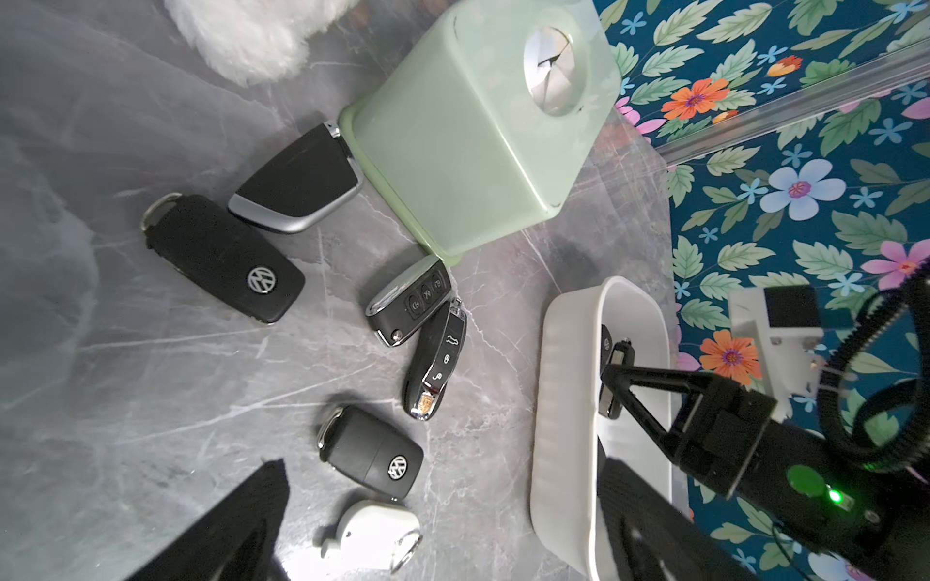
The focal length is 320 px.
Input: If the robot picked up the black car key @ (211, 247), which way would it have to carry it in the image to reach the little white fob, down or up?
Output: down
Input: If the goal is to move the gripper away from the round silver badge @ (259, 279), is the correct sideways direction left or right?
Output: right
Input: For the little white fob to reach the round silver badge, which vertical direction in the image does it need to move?
Output: up
Input: Across the image, toward the black car key, which way does the little white fob need to go? Left or right?
Output: left
